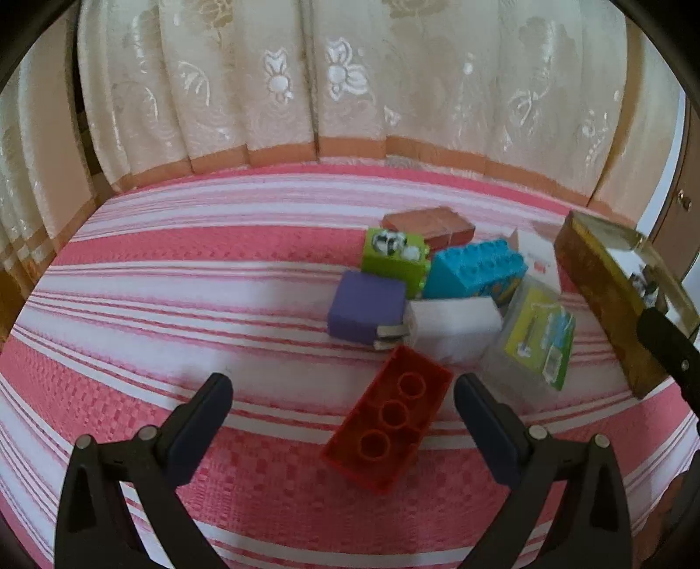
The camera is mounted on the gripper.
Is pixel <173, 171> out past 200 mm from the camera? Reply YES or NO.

YES

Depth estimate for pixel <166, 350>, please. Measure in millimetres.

It's roughly 139 mm from the lens.

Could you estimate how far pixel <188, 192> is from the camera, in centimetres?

I'd say 28.9 cm.

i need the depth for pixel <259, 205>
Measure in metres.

Its depth is about 0.254 m.

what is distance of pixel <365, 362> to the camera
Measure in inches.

Approximately 5.5 in.

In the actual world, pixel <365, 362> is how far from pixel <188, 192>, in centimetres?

About 31.3 cm apart.

